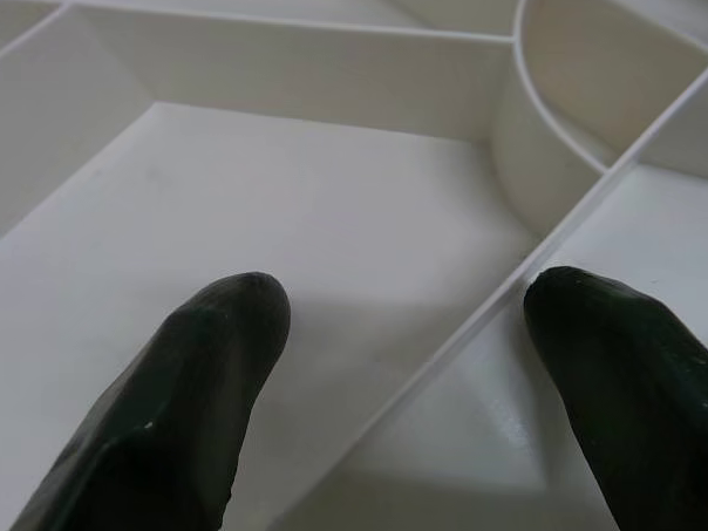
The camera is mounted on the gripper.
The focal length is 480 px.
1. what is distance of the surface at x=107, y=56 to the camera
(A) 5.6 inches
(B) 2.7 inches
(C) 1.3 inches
A
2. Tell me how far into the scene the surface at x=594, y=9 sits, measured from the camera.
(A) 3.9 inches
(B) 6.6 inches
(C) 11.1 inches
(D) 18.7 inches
A
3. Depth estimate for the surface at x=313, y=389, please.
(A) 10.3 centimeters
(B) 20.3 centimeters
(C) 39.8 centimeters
A
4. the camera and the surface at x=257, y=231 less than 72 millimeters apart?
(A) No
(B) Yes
A
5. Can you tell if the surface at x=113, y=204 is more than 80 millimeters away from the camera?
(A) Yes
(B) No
A
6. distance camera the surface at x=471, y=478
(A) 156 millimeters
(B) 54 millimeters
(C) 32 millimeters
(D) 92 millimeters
D
